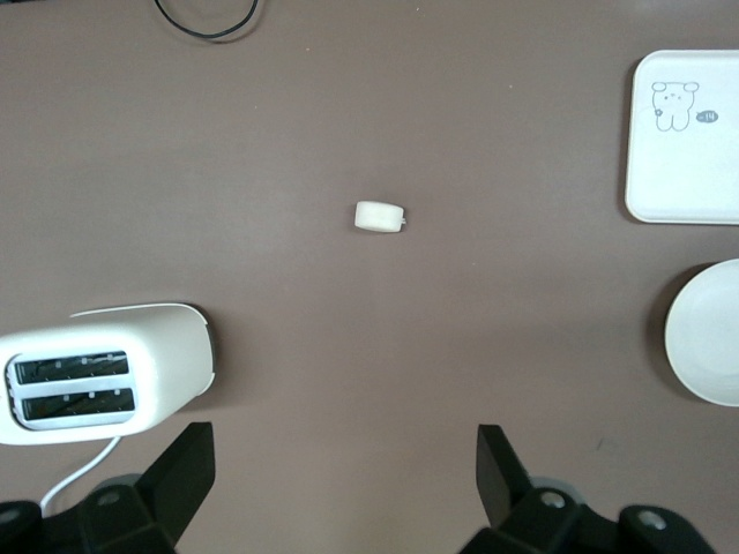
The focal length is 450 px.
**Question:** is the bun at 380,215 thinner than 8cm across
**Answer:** Yes.

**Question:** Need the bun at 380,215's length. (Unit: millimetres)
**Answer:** Around 67mm.

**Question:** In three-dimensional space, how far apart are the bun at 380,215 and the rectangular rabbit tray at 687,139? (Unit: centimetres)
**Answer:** Around 42.1cm.

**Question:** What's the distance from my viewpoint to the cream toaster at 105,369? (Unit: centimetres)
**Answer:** Around 51.5cm.

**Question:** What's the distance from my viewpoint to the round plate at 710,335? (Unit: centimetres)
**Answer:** Around 61.1cm.

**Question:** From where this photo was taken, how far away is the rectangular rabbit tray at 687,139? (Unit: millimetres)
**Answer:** Around 589mm.

